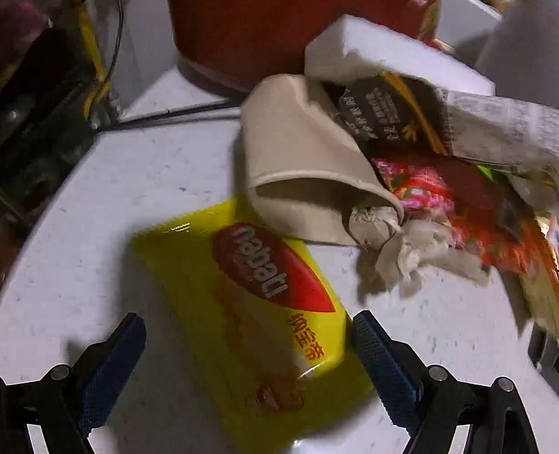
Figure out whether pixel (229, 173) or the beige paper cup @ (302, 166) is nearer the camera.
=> The beige paper cup @ (302, 166).
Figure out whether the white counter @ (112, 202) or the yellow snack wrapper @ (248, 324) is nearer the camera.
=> The yellow snack wrapper.
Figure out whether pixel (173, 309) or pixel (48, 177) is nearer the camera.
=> Pixel (173, 309).
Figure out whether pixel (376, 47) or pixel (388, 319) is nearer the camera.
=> Pixel (376, 47).
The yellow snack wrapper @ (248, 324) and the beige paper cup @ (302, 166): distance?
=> 2.8 in.
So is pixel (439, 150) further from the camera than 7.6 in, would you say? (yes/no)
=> No.
